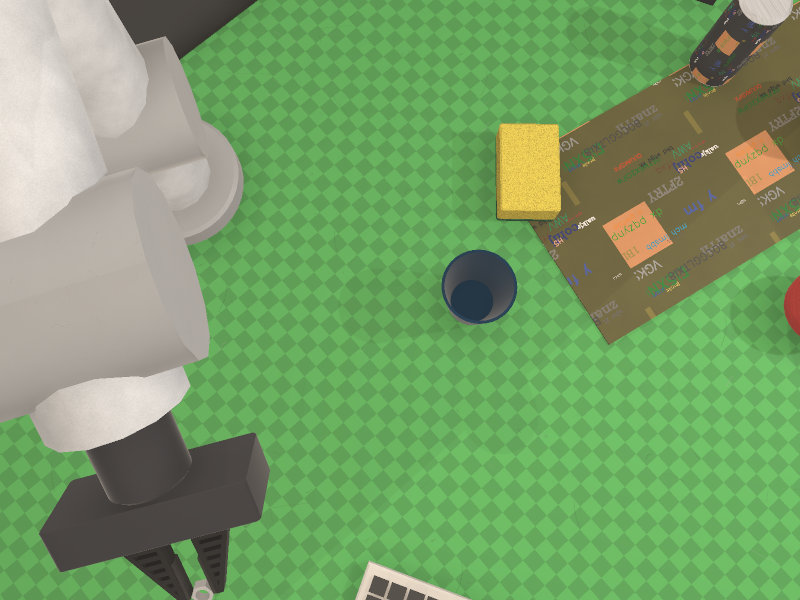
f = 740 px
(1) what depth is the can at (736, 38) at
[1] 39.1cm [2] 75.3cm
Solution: [2] 75.3cm
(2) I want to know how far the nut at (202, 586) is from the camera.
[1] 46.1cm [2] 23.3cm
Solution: [1] 46.1cm
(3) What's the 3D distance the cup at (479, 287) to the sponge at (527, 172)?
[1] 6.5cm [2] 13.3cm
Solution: [2] 13.3cm
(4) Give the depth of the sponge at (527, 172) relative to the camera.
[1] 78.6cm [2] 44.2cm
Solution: [1] 78.6cm
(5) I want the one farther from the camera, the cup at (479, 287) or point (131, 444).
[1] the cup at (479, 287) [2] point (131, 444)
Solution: [1] the cup at (479, 287)
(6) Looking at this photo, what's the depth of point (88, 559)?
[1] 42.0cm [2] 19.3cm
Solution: [1] 42.0cm
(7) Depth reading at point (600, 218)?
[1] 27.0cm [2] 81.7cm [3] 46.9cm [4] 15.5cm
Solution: [2] 81.7cm
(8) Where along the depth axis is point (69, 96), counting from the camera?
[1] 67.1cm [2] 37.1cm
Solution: [2] 37.1cm
